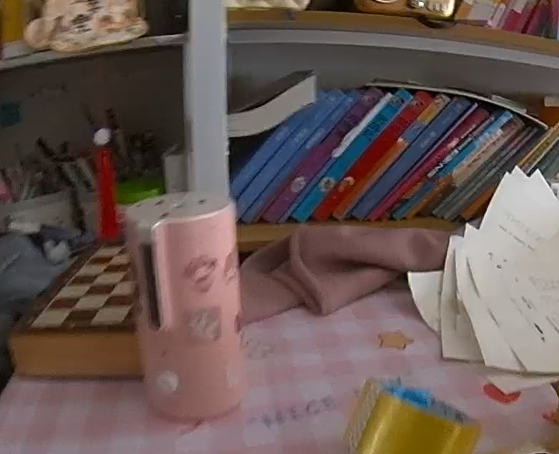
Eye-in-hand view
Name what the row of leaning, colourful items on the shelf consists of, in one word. Books
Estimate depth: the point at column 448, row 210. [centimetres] Around 77.8 centimeters
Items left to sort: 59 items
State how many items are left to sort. There are 59 items left to sort.
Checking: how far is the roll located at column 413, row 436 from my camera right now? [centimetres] Around 28.4 centimeters
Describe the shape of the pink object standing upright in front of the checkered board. It is an upright cylinder.
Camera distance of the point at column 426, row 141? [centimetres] Around 74.1 centimeters
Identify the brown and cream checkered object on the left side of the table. It is a wooden chessboard box.
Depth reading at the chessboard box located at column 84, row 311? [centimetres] Around 49.1 centimeters
